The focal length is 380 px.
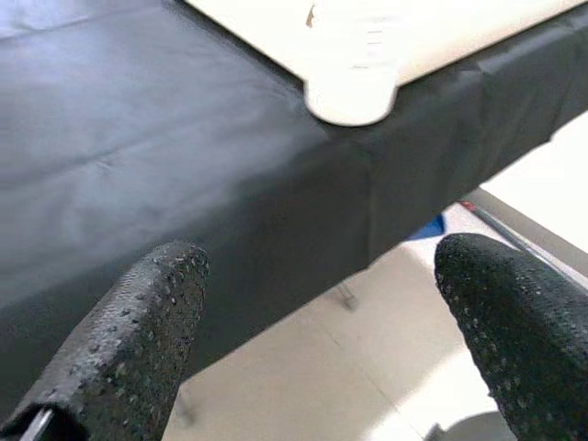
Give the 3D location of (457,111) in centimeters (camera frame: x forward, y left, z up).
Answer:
(28.5, -12.2, 8.3)

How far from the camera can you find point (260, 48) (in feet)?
0.922

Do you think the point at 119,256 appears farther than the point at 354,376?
No

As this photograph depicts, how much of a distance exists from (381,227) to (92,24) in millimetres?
323

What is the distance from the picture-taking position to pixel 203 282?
9.8 centimetres

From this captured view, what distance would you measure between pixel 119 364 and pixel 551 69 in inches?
16.54

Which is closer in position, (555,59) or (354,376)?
(555,59)

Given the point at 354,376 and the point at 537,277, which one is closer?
the point at 537,277

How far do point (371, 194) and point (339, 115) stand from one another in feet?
0.223

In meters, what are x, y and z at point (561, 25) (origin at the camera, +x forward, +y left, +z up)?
(0.346, -0.246, 0.182)

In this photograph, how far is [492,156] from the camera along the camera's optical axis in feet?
1.154

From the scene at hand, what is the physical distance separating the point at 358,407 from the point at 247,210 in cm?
74.9

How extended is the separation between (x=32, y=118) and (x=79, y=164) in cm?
6.6

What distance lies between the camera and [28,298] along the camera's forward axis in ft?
0.564

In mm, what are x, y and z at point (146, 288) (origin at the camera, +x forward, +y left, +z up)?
(71, 30, -14)

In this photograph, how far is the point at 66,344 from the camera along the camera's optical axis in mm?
61

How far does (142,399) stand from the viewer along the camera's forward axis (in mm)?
63

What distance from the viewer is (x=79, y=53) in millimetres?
306

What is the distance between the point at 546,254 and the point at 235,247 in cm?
109.2

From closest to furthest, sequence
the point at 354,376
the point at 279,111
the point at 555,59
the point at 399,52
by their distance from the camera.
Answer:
the point at 399,52 → the point at 279,111 → the point at 555,59 → the point at 354,376

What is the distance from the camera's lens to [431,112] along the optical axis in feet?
0.883

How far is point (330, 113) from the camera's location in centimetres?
22.8

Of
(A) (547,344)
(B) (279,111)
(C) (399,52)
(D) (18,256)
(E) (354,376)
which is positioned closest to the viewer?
(A) (547,344)
